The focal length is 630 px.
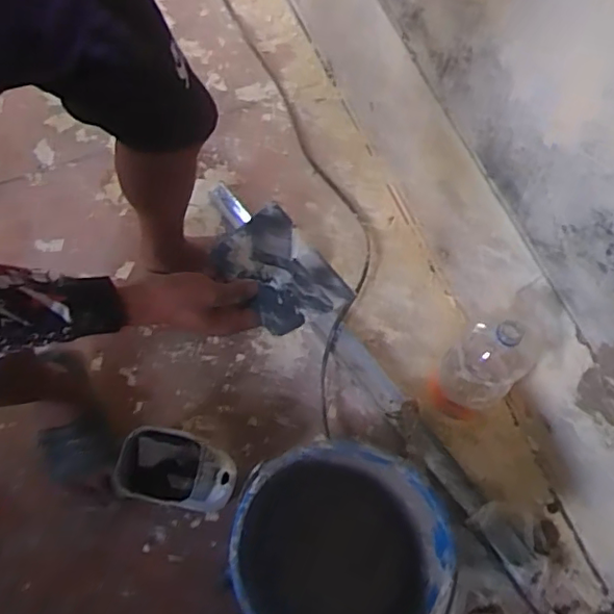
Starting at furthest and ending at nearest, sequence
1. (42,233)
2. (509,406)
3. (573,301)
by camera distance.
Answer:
(42,233), (509,406), (573,301)

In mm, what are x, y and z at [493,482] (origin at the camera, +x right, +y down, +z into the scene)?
(295, 277, 989)

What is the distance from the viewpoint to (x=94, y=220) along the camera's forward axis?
3.936ft

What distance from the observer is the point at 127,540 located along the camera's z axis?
1.030 m

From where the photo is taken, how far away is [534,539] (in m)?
0.962

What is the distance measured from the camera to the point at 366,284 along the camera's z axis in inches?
44.83

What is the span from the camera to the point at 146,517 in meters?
1.017

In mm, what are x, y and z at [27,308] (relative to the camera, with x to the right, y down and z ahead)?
(-244, 1, 547)

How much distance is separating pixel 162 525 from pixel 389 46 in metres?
0.855

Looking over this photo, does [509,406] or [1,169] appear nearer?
[509,406]

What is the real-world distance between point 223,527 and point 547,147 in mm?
728

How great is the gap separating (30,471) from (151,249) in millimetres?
431

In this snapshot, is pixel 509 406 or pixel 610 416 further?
pixel 509 406

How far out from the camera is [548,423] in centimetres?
95.8

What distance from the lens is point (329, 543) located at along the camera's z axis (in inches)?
42.69

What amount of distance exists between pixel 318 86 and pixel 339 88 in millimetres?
45

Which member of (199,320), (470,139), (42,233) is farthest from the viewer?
(42,233)

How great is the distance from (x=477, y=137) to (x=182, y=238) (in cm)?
53.8

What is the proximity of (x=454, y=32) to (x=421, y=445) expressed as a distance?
59.9 centimetres

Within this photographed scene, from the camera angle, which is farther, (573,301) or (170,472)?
(170,472)

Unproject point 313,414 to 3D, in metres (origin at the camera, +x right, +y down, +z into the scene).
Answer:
(0.011, 0.181, 1.055)

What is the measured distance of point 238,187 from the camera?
3.984 ft

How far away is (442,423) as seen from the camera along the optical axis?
1038 millimetres
